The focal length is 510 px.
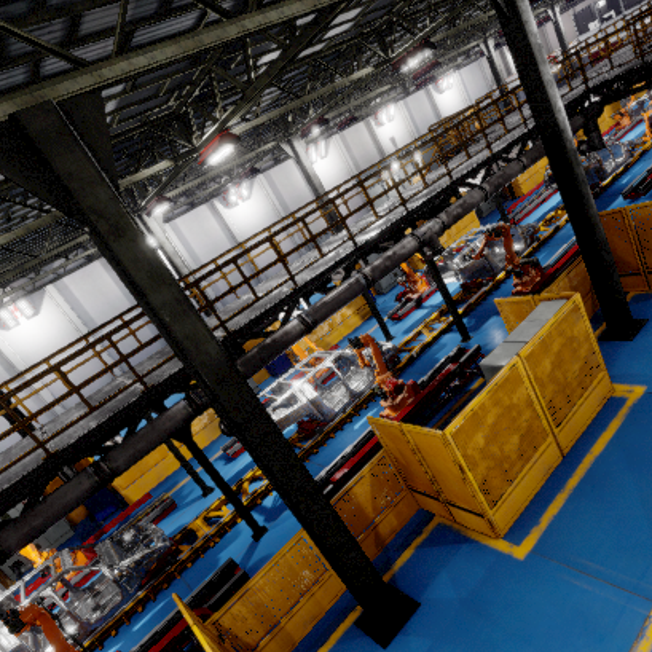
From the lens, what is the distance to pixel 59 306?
33.0 metres

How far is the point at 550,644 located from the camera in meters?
5.88

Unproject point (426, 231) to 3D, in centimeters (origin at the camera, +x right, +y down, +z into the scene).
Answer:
(273, -247, 1355)

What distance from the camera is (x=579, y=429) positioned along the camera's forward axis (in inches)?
349

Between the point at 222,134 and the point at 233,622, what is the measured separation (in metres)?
10.4

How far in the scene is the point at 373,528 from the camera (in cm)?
899

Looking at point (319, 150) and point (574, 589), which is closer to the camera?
point (574, 589)

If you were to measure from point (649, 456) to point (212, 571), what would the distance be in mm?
9255

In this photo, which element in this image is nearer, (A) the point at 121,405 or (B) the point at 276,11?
(B) the point at 276,11

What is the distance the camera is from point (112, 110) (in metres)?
11.5

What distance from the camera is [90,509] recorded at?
670 inches

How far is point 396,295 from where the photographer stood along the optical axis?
21.2m

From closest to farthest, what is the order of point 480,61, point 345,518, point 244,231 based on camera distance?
point 345,518 < point 244,231 < point 480,61

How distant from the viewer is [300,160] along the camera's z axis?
24194 mm

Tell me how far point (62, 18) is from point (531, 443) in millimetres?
8933

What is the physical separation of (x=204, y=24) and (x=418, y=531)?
973cm

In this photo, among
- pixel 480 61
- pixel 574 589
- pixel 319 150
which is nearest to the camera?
pixel 574 589

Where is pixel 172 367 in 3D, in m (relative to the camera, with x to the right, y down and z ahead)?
(-3.21, 0.93, 11.35)

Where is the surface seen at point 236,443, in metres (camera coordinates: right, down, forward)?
(-2.73, 3.76, 16.25)

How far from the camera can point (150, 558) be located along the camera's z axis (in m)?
12.0

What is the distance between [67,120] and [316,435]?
32.9 ft

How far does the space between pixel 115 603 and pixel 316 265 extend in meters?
9.09
